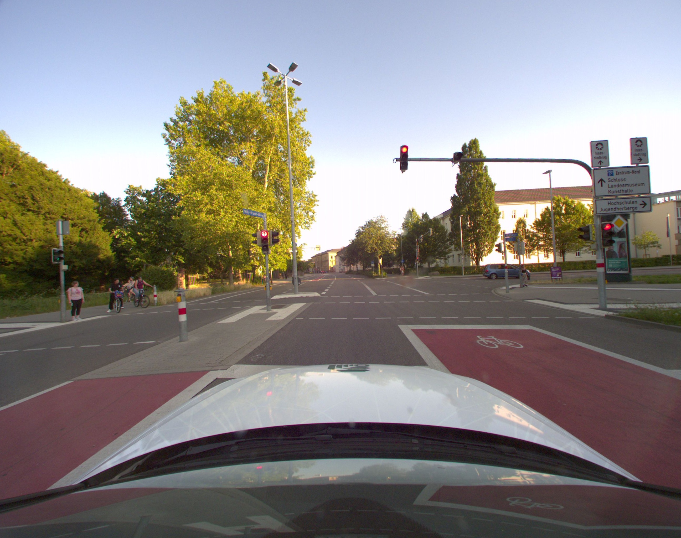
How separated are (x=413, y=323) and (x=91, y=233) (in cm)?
3710

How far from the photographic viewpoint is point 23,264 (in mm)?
24922

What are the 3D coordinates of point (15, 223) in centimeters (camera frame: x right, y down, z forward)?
(-3092, -402, 2387)

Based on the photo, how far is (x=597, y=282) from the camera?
1737 cm

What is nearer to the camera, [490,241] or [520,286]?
[520,286]

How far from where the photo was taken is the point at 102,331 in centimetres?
820

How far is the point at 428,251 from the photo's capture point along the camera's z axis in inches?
1742

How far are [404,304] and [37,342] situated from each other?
11.9m

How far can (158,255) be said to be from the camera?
4098 cm

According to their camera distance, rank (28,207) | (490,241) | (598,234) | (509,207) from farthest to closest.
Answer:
(509,207) > (490,241) > (28,207) > (598,234)

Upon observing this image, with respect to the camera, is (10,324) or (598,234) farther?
(598,234)

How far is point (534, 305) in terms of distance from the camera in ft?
33.4

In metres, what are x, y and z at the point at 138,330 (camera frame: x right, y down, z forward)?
(-6.42, 1.94, 7.93)

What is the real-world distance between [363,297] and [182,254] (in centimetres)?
4331

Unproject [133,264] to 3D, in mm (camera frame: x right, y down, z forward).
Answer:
(-31930, -440, 38435)

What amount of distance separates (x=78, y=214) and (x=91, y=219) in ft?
4.45

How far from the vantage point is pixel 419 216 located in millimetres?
54104

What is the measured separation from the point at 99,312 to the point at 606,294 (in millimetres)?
25538

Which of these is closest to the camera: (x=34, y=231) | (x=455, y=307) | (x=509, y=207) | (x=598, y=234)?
(x=455, y=307)

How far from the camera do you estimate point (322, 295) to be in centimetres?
1632

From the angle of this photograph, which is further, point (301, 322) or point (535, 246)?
point (535, 246)

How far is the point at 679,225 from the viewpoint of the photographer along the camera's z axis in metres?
44.9

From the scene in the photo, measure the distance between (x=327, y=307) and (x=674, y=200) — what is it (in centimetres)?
6943
